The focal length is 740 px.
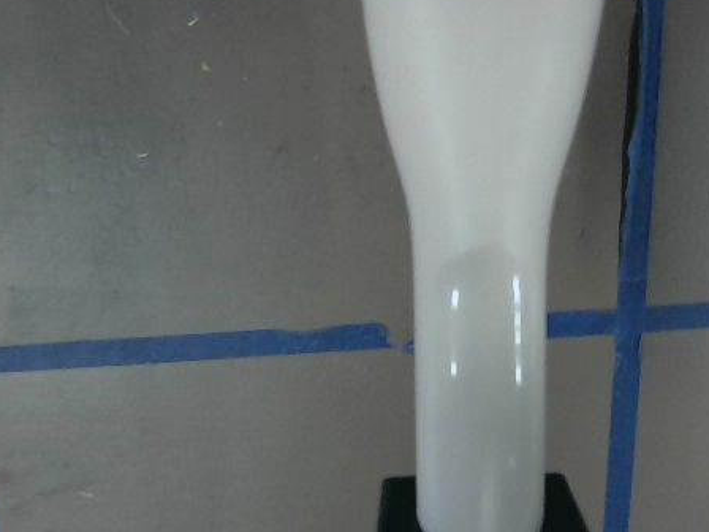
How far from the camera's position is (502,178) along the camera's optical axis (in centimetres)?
11.9

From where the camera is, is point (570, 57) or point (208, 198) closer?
point (570, 57)

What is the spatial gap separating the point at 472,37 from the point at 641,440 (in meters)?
0.20

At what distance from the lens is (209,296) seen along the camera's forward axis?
9.77 inches

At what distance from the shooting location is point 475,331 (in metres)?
0.12

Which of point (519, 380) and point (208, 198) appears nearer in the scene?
point (519, 380)

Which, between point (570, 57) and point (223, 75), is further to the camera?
point (223, 75)

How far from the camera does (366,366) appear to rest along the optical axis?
256 mm

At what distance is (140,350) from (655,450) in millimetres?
188

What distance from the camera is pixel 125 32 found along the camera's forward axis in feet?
0.72

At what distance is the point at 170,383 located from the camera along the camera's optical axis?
0.854 feet

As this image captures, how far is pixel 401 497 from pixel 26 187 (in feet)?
0.53

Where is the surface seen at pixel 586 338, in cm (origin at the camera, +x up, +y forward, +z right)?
(-2.5, 24.9, 8.0)

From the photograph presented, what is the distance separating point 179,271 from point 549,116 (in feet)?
0.52

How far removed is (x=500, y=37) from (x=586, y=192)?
12.8cm

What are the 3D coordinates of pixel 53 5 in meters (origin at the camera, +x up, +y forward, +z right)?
(0.075, 0.217, -0.086)

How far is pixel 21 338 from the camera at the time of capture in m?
0.26

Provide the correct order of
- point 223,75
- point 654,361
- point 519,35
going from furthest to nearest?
point 654,361
point 223,75
point 519,35

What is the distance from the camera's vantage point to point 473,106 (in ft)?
0.38

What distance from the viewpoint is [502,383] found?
12.4cm

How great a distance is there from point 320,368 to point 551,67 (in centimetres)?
16.2

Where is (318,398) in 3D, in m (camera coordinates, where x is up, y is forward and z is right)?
(-0.046, 0.261, -0.012)

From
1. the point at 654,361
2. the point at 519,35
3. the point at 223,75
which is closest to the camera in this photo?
the point at 519,35
